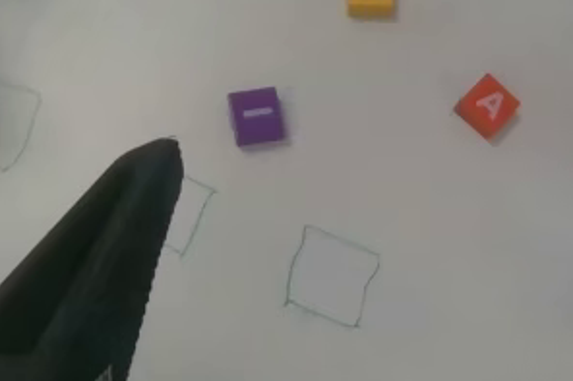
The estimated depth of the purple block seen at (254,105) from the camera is 0.38 m.
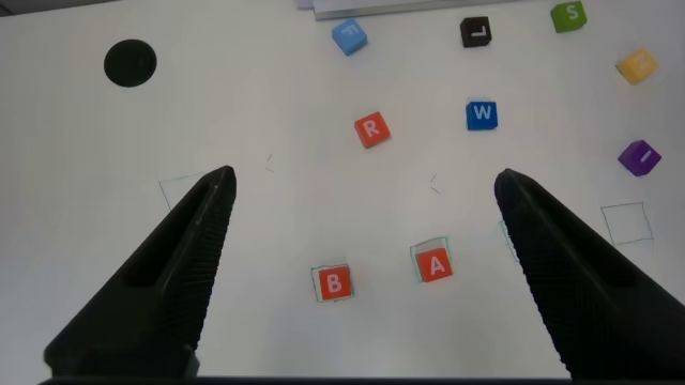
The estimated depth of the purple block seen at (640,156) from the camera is 0.39 m.
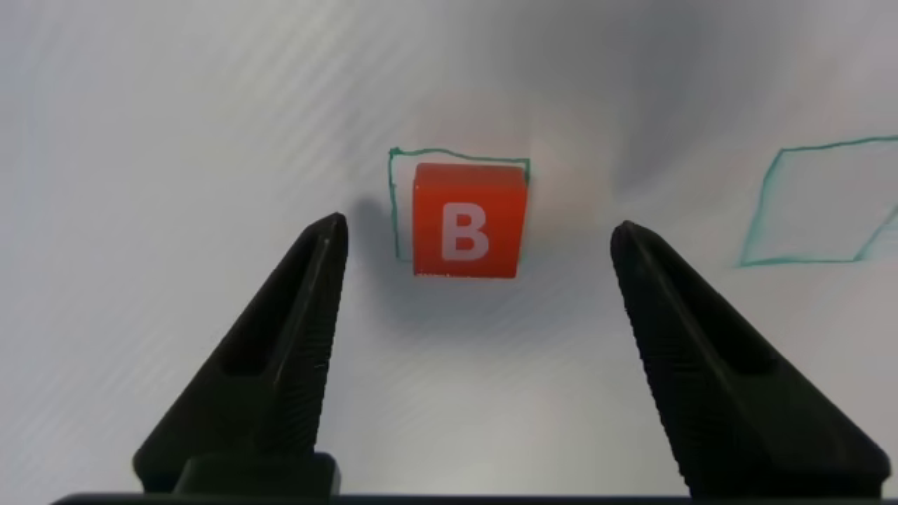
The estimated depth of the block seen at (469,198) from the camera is 0.12 m.
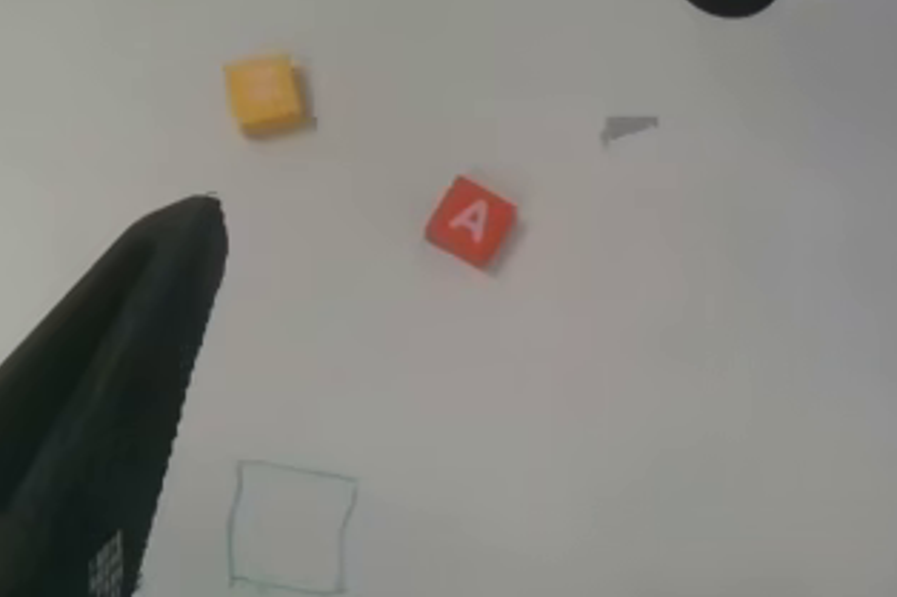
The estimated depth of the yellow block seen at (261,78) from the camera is 0.41 m.
